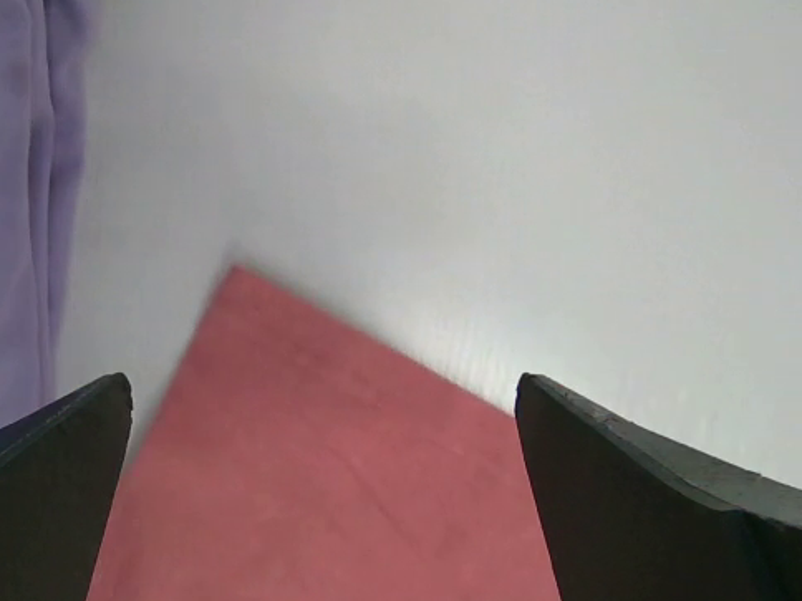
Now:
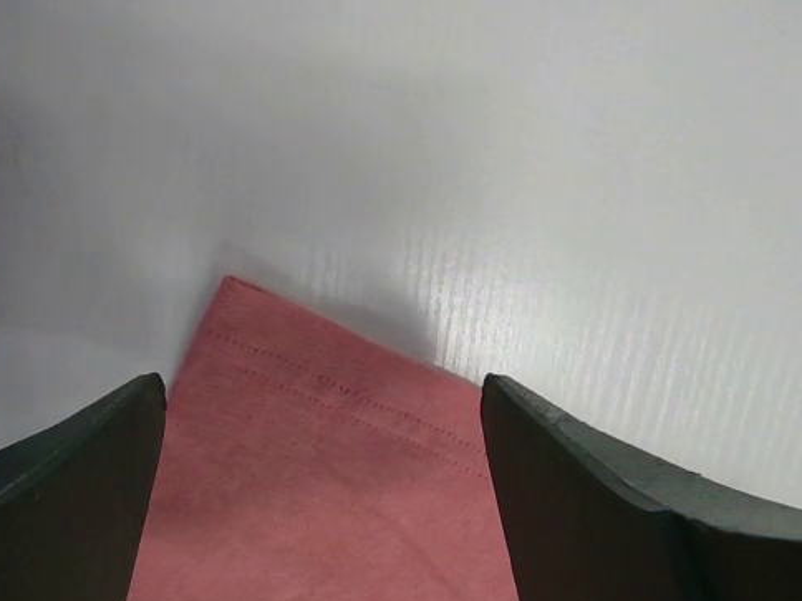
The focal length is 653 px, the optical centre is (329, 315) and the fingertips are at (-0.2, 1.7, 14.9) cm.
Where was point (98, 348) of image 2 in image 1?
[135, 311]
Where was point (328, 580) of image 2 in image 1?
[297, 505]
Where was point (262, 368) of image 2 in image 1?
[256, 334]
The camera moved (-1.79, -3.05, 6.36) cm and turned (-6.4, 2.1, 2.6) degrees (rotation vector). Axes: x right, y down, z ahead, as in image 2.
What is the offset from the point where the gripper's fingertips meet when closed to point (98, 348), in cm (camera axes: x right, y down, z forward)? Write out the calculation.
In image 1: (135, 311)
Lens distortion: small
Without the rotation = (135, 311) rotated by (6.4, -2.1, -2.6) degrees = (106, 247)
Disparity in y = 247 - 348 = -101 px
Pixels from centre = 247 - 315 = -68 px
Depth = (focal length * move down - pixels from centre * move ahead) / disparity = (653 * (-3.05) - (-68) * 6.36) / (-101) = (-1991.65 - (-432.48)) / (-101) = -1559.17 / (-101) = 15.4 cm
Right of the camera = (x - centre x) * depth / focal length = (98 - 329) * 15.4 / 653 = -5.4 cm
Down from the camera = (y - centre y) * depth / focal length = (348 - 315) * 15.4 / 653 = 0.8 cm
From the fingertips = (right, down, depth) - fingertips = (-5.4, 0.8, 15.4) - (-0.2, 1.7, 14.9) = (-5.2, -0.9, 0.5) cm
If I closed now, would that point be between the fingertips? no
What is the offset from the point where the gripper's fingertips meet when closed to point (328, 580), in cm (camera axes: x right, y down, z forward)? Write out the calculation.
In image 1: (297, 505)
Lens distortion: small
Without the rotation = (297, 505) rotated by (6.4, -2.1, -2.6) degrees = (281, 430)
Disparity in y = 430 - 580 = -150 px
Pixels from centre = 430 - 315 = 115 px
Depth = (focal length * move down - pixels from centre * move ahead) / disparity = (653 * (-3.05) - 115 * 6.36) / (-150) = (-1991.65 - 731.4) / (-150) = -2723.05 / (-150) = 18.2 cm
Right of the camera = (x - centre x) * depth / focal length = (328 - 329) * 18.2 / 653 = 0.0 cm
Down from the camera = (y - centre y) * depth / focal length = (580 - 315) * 18.2 / 653 = 7.4 cm
From the fingertips = (right, down, depth) - fingertips = (0.0, 7.4, 18.2) - (-0.2, 1.7, 14.9) = (0.2, 5.7, 3.3) cm
If I closed now, would that point be between the fingertips? no
